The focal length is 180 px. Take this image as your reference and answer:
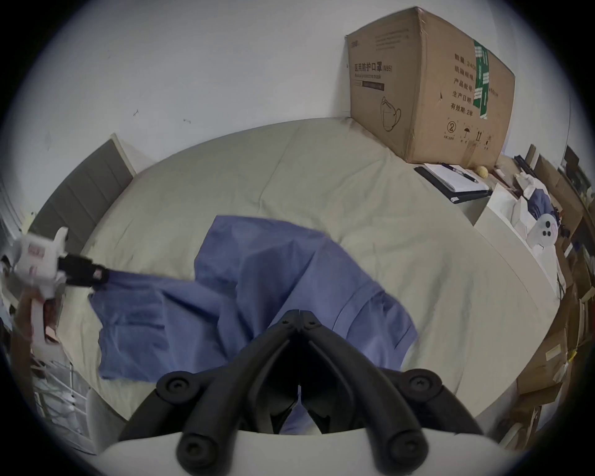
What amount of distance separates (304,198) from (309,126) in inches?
21.84

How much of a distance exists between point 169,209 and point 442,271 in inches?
25.16

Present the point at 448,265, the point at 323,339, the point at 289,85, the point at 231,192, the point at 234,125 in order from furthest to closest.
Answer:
the point at 234,125 → the point at 289,85 → the point at 231,192 → the point at 448,265 → the point at 323,339

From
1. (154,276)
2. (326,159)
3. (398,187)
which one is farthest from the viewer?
(326,159)

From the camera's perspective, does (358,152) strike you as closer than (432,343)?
No

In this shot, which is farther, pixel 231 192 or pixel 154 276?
pixel 231 192

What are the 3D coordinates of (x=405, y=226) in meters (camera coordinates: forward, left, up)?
(0.279, -0.195, 0.021)

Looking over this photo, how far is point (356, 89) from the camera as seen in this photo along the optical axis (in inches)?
24.59

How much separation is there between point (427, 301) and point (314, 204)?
25.9 centimetres

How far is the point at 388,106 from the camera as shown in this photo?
0.434 meters

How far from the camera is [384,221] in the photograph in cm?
29.4

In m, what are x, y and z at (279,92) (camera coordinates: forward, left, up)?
(0.711, 0.090, 0.760)

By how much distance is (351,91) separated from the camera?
0.690 metres

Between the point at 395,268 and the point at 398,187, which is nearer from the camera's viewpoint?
the point at 395,268

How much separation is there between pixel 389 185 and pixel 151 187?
87.4cm

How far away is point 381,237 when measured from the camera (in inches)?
10.69

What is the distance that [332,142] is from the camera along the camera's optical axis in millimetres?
544

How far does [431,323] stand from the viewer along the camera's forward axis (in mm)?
172

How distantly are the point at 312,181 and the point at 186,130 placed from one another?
3.086 feet

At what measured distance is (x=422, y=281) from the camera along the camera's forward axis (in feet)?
0.698

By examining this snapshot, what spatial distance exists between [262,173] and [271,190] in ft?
0.317

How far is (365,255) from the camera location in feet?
0.833

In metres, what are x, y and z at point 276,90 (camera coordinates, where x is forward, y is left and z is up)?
(0.703, 0.107, 0.765)
